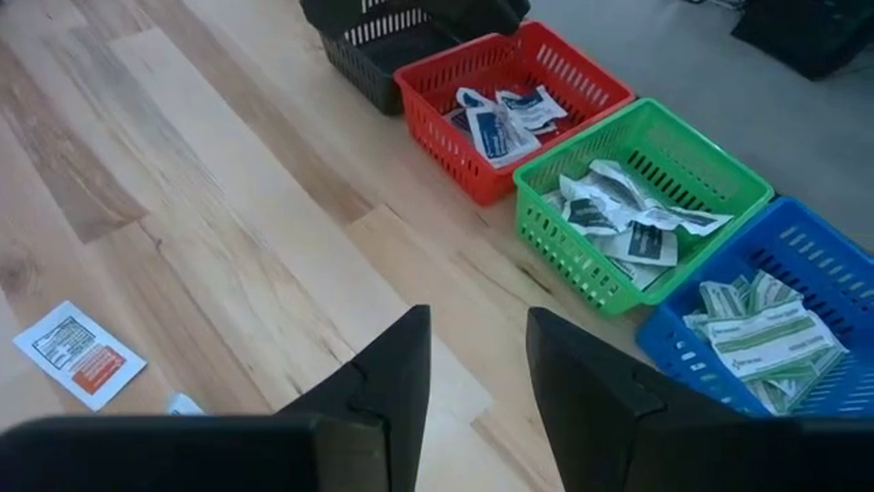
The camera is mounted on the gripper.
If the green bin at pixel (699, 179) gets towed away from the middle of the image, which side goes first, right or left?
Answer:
right
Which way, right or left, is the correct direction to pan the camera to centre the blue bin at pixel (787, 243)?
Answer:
right
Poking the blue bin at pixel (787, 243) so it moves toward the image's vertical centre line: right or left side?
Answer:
right
